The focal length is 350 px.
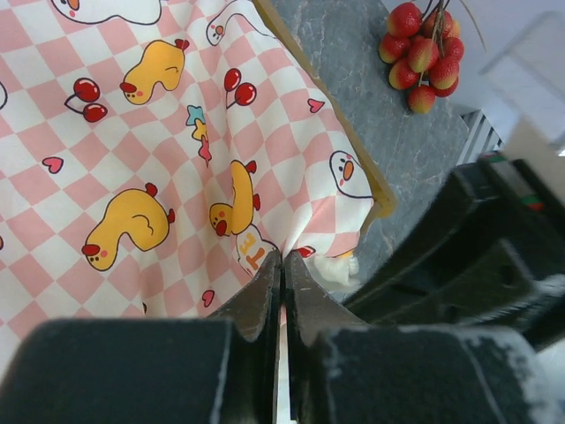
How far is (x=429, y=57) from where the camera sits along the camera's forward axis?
16.83 inches

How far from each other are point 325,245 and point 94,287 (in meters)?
0.115

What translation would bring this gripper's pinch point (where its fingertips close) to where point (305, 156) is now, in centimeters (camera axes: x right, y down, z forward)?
(1.0, -4.5, 0.6)

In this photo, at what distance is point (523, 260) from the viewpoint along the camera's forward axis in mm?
120

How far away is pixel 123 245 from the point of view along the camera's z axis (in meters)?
0.181

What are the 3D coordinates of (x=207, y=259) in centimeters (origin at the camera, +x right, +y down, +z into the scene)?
(-4.8, 2.8, 20.9)

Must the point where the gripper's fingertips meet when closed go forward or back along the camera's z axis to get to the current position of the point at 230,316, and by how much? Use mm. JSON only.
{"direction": "back", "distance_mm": 70}

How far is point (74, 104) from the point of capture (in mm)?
184

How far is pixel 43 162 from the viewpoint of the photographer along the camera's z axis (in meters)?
0.173

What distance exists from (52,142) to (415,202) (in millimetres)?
430

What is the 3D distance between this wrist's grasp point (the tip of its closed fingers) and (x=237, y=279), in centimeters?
6.5

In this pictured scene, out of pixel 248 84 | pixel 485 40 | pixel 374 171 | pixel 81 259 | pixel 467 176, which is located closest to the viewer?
pixel 467 176

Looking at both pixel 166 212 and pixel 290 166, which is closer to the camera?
pixel 290 166

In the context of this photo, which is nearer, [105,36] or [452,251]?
[452,251]

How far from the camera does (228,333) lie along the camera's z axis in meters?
0.035

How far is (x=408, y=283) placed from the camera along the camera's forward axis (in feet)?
0.566

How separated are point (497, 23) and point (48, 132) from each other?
22.09 inches

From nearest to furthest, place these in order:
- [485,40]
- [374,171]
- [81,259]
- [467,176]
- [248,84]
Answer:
[467,176] → [81,259] → [248,84] → [374,171] → [485,40]

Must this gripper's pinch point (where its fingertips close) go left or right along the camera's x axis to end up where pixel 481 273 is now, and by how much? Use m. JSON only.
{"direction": "right", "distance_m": 0.078}

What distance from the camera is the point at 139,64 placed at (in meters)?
0.201

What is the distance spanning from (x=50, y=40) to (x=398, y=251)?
20.8cm

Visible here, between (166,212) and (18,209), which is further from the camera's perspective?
(166,212)

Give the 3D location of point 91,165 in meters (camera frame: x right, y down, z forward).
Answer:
(-0.105, -0.025, 0.184)

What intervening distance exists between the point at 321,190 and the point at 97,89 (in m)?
0.142

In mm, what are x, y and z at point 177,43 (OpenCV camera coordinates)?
(-69, -105, 213)

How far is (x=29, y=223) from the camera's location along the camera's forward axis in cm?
16.2

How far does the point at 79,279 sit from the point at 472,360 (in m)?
0.179
